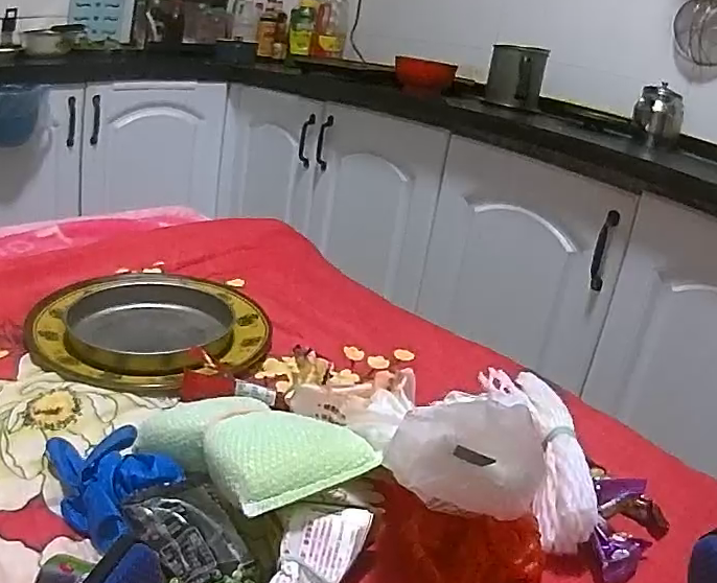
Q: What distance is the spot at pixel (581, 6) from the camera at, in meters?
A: 1.475 meters
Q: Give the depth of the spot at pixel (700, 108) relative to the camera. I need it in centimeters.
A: 128.5 centimeters
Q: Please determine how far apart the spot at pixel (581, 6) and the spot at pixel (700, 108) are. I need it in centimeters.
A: 42.0 centimeters
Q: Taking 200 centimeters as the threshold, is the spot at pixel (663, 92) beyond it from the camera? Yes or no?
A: no
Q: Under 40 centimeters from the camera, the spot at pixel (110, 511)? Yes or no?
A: yes
